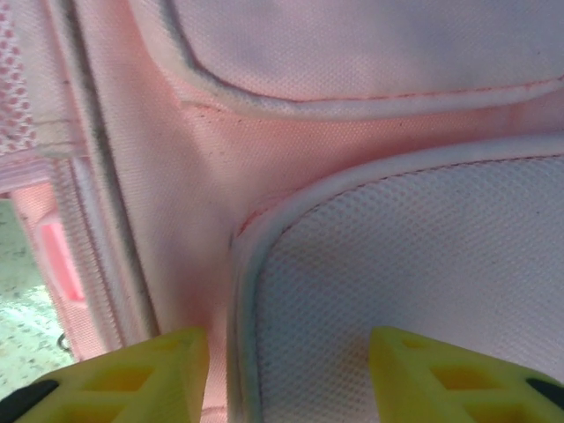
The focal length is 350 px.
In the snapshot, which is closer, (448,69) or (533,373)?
(533,373)

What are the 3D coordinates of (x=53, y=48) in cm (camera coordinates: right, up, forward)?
(-5.4, 3.9, 8.0)

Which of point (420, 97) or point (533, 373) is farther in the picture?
point (420, 97)

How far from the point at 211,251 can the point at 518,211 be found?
8.8 centimetres

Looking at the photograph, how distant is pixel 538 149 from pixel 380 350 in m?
0.073

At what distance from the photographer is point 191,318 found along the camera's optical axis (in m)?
0.100

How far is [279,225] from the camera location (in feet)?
0.283

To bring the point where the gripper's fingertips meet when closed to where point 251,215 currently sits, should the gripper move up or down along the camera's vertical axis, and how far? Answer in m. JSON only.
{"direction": "up", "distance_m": 0.034}

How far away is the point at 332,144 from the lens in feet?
0.309

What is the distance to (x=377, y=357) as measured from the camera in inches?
3.38

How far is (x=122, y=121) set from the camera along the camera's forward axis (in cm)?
8.5

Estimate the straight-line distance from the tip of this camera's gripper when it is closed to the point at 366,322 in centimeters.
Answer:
2.2

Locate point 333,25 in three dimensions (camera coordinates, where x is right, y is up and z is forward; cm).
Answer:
(1.2, 4.6, 8.3)

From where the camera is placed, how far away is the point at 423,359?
0.070 meters

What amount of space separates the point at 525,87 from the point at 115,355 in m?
0.124

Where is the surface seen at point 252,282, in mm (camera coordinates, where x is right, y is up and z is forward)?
(-8, -17, 86)

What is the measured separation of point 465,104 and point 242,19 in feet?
0.204

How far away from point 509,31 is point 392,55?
3.6cm

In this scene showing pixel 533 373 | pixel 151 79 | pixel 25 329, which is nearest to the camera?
pixel 533 373

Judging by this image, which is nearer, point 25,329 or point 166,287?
point 166,287

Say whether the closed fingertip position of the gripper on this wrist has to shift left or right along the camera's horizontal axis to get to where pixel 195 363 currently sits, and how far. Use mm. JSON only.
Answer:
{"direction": "left", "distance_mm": 22}

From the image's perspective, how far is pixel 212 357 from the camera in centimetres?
10.4

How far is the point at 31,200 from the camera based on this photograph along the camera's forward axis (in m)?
0.105

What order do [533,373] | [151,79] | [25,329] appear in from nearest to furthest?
[533,373], [151,79], [25,329]

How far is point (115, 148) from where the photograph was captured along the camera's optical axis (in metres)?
0.086

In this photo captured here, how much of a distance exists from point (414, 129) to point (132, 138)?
0.076 m

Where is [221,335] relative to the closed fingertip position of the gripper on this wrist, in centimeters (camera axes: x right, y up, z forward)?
(-2.0, -0.1, 1.0)
